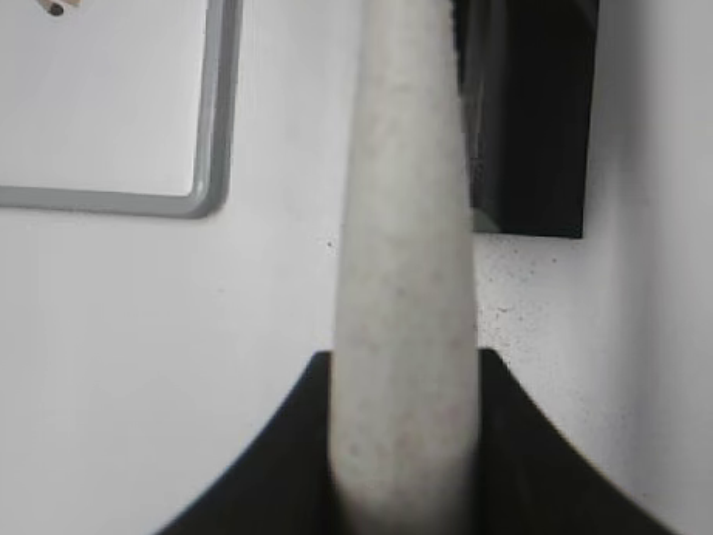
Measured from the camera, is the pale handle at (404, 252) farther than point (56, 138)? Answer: no
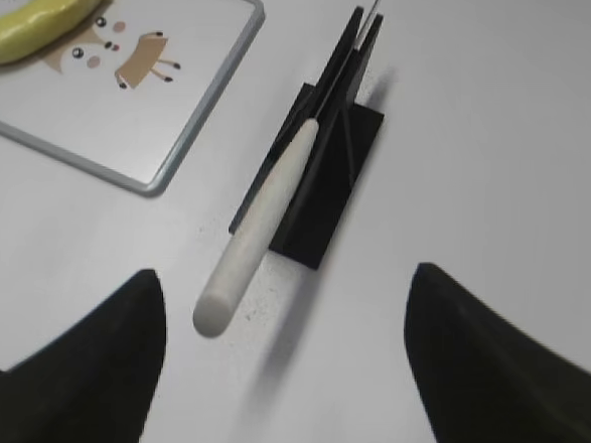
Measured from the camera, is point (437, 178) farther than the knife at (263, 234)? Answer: yes
